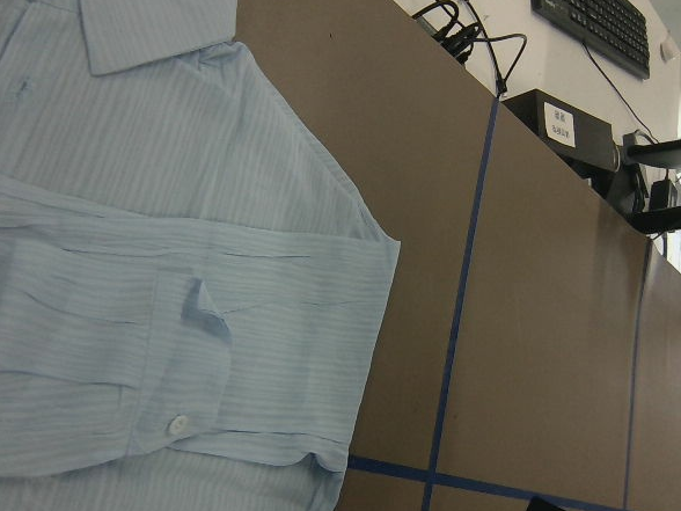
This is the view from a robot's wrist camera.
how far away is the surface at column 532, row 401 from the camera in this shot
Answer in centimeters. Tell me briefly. Roughly 58.1 centimeters.
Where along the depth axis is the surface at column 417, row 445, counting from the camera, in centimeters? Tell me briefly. I'd estimate 46.0 centimeters.
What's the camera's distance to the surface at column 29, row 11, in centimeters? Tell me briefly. Looks like 30.0 centimeters.
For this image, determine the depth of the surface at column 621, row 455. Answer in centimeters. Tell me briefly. Close to 70.5 centimeters.
